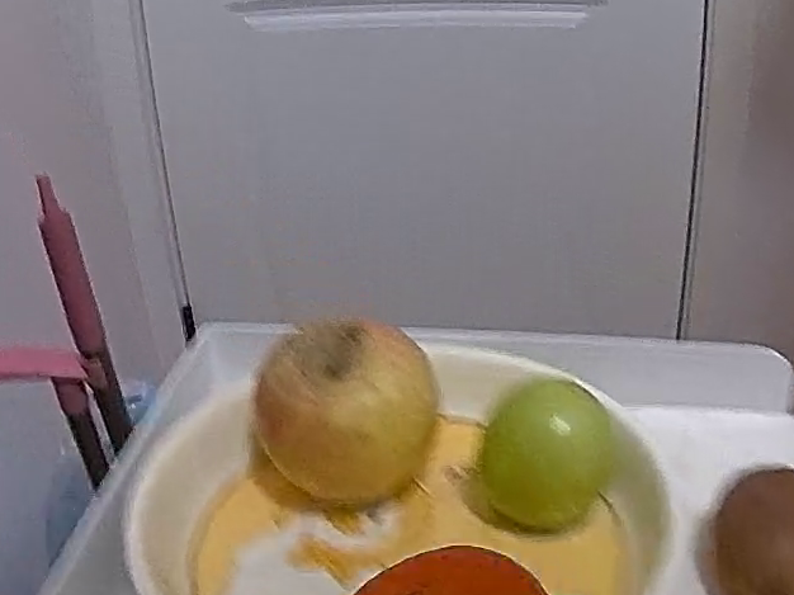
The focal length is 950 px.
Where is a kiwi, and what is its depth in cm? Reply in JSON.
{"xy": [774, 534], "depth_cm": 32.8}
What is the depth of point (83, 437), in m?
0.611
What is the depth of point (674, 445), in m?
0.416
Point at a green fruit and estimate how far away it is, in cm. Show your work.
Pixel: (548, 443)
Edge pixels: (532, 529), (562, 380)
Span in pixels = √((562 - 532)² + (529 - 380)²) = 152 px
Physical span ≈ 5.7 cm
Depth = focal length · physical span / span in pixels = 950 · 5.7 / 152 = 35.6 cm
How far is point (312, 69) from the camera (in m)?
1.228
